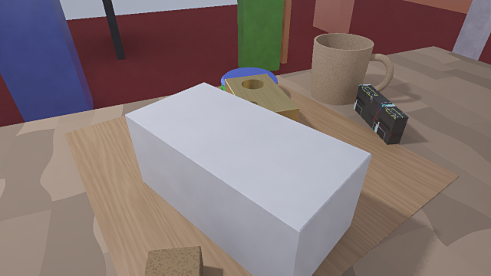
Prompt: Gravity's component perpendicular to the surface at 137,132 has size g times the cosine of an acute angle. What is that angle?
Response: approximately 90 degrees

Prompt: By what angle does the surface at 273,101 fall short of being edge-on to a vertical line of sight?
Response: approximately 90 degrees

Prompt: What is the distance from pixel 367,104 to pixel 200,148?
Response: approximately 26.7cm

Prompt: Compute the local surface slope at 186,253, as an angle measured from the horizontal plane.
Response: approximately 0 degrees

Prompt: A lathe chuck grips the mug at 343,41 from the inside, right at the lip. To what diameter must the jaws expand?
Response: approximately 7.7cm

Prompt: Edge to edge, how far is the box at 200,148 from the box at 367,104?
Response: approximately 14.2cm

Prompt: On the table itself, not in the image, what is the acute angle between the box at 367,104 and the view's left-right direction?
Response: approximately 81 degrees

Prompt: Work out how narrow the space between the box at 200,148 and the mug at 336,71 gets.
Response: approximately 18.2cm

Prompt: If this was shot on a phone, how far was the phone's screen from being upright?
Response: approximately 35 degrees

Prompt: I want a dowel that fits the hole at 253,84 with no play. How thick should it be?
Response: approximately 2.9cm

